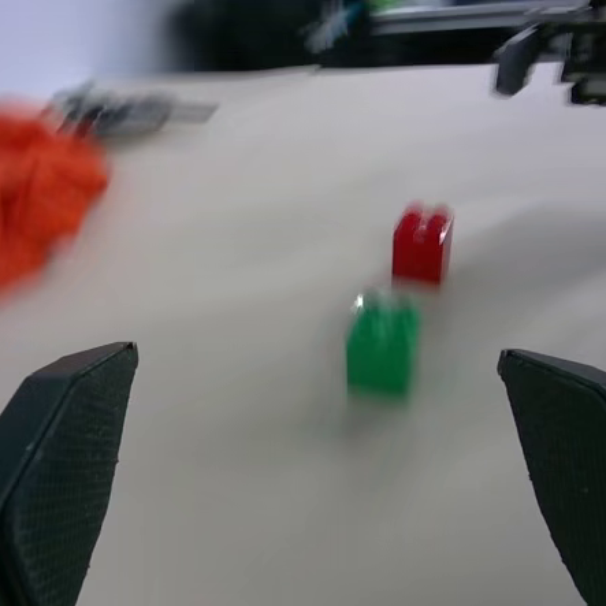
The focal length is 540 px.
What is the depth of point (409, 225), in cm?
33.6
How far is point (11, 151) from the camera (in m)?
0.49
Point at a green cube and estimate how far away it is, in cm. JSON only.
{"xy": [383, 334], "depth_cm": 26.1}
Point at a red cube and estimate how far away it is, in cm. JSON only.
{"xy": [423, 235], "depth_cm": 32.7}
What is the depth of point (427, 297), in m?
0.33
